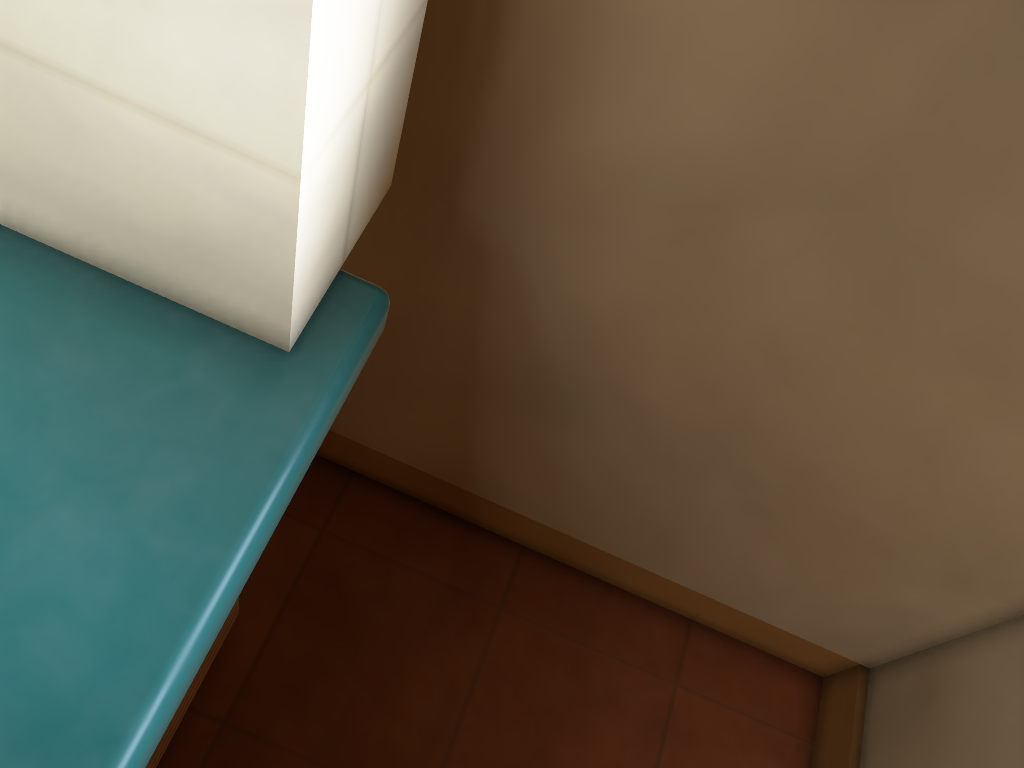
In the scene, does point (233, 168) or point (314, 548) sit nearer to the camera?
point (233, 168)

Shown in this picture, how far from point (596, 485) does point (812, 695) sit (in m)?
0.669

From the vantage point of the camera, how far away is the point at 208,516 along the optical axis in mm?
605

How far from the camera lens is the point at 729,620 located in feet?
5.274

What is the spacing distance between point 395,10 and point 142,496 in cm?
36.6

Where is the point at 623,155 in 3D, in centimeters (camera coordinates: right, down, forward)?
(10.8, -22.1, 84.2)

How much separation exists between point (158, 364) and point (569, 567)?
112.5 centimetres

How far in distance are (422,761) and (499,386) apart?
0.650 metres

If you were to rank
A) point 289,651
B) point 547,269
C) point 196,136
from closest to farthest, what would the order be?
point 196,136, point 547,269, point 289,651

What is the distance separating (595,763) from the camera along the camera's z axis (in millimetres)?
1486

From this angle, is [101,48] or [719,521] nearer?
[101,48]

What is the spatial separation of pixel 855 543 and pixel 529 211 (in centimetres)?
70.5

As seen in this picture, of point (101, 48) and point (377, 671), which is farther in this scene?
point (377, 671)

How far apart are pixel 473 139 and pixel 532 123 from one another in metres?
0.072

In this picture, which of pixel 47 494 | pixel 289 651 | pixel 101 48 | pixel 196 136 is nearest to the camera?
pixel 101 48

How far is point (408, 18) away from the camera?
0.595 m

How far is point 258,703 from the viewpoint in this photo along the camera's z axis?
1400 mm

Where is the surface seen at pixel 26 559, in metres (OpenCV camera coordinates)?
(-0.313, 0.113, 0.562)

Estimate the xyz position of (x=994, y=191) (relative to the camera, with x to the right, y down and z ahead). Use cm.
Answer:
(41.1, -16.4, 74.2)

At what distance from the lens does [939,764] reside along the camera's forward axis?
4.239 feet

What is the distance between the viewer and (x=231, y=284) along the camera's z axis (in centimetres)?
63.2

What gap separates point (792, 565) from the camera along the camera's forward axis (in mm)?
1367

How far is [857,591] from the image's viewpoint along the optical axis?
1.364 metres
